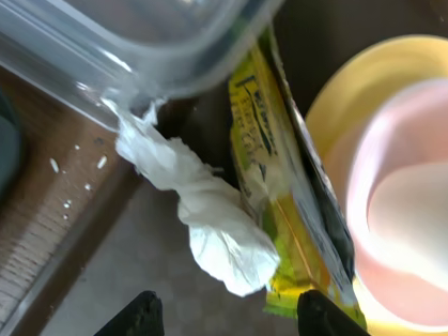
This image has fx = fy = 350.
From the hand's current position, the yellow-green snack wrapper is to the right.
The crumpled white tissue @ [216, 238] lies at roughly 15.2 centimetres from the camera.
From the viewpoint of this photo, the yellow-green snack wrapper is 15.3 centimetres away.
